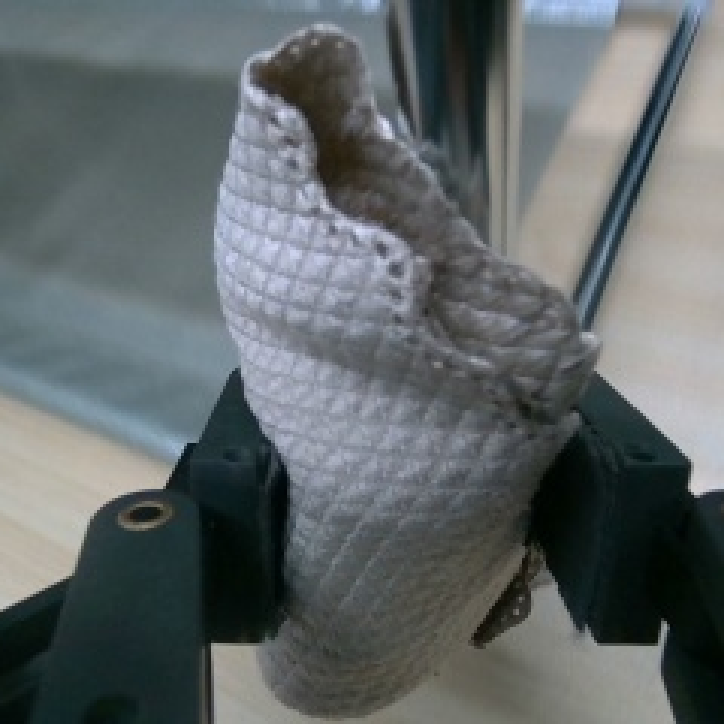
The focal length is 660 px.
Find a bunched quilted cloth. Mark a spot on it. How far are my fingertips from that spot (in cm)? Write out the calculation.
Where the fingertips would meet: at (400, 399), depth ≈ 11.2 cm
Bunched quilted cloth: at (390, 408), depth ≈ 7.0 cm
Forward = object depth − fingertip depth = 7.0 − 11.2 = -4.2 cm
Right of the fingertips ≈ -0.4 cm
Down from the fingertips ≈ -0.1 cm
Straight-line distance = √(forward² + right² + down²) = √((-4.2)² + (-0.4)² + (-0.1)²) = 4.2 cm
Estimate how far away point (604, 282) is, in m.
0.195
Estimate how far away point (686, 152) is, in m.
0.225
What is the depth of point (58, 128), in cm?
30.8
